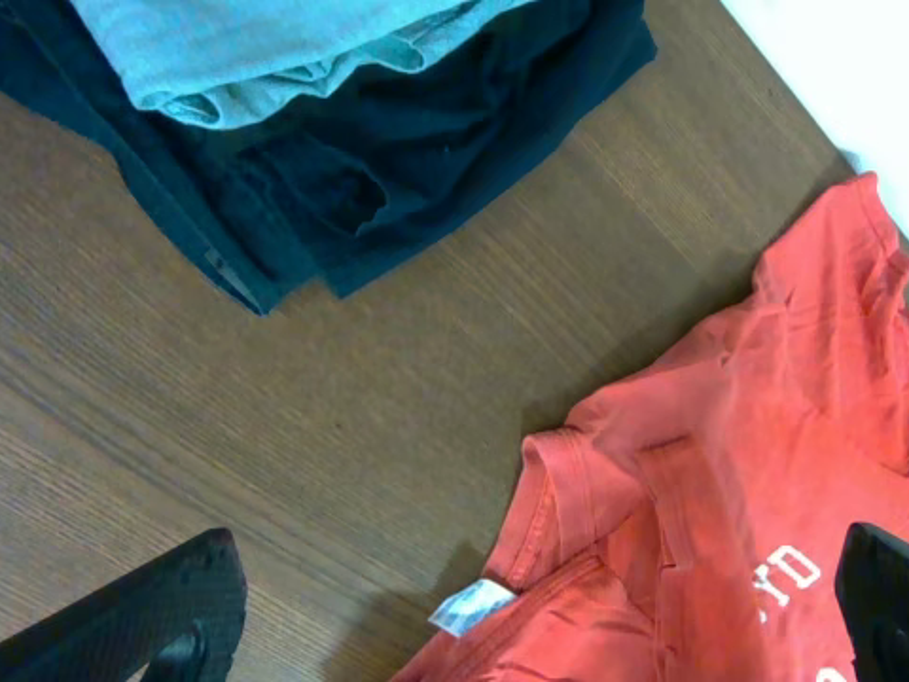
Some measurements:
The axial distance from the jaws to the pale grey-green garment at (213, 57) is 0.17 m.
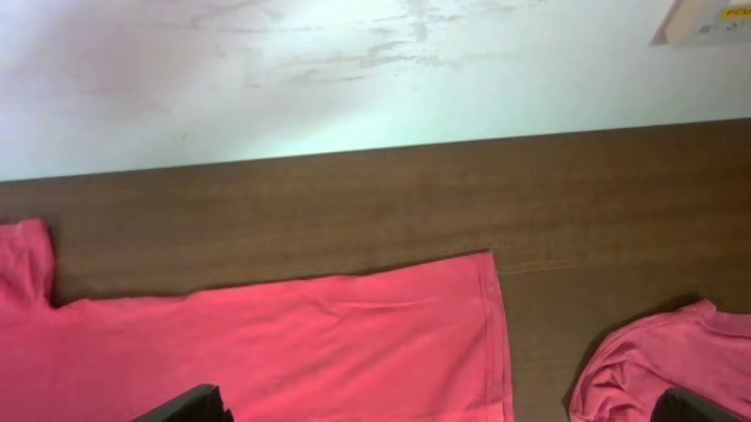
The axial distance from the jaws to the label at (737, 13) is 0.30 m.
